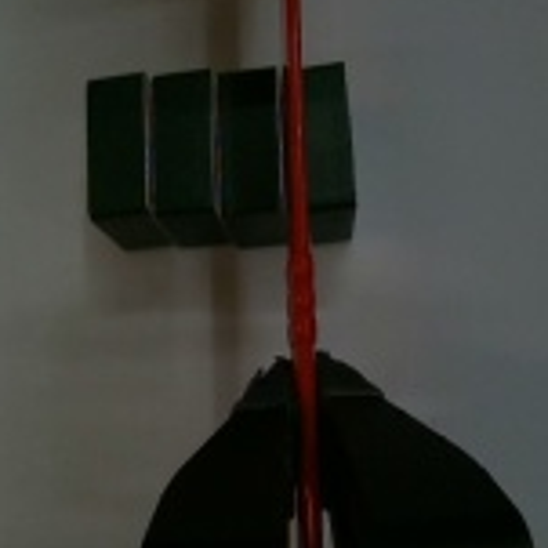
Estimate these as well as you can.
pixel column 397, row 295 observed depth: 21.1 centimeters.
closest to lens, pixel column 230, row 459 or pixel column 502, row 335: Pixel column 230, row 459.
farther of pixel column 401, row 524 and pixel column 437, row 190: Pixel column 437, row 190.
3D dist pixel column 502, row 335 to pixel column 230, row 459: 14.6 centimeters.
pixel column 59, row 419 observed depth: 21.4 centimeters.
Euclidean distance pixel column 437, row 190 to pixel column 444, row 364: 5.0 centimeters.
